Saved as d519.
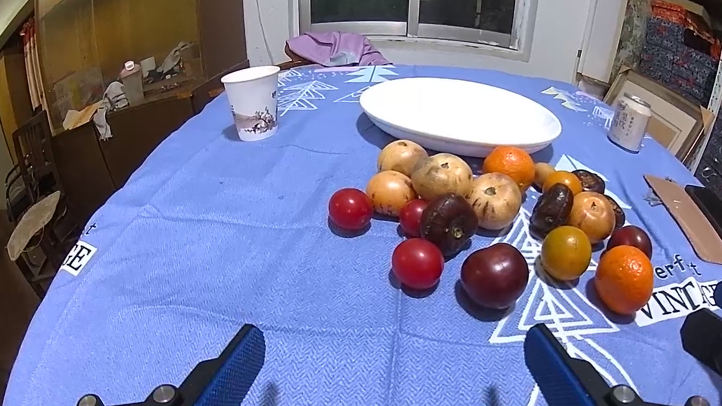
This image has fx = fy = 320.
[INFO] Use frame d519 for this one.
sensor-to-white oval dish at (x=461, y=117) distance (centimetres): 40.3
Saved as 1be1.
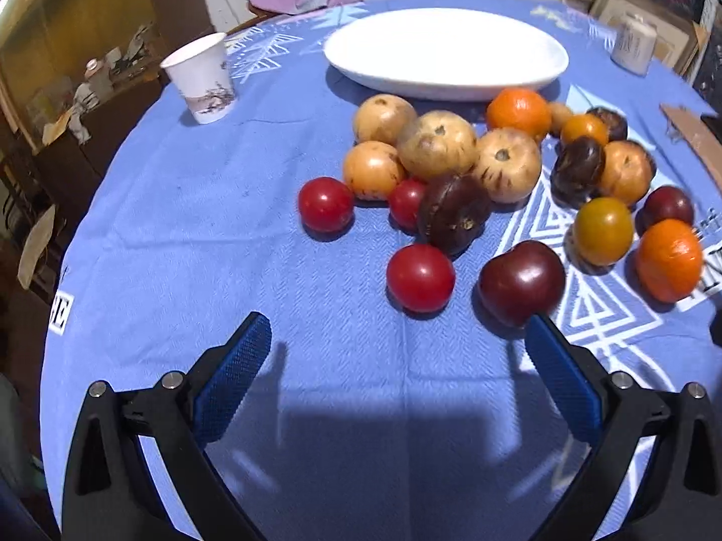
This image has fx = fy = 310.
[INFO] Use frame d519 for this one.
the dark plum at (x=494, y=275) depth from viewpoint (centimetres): 16.5
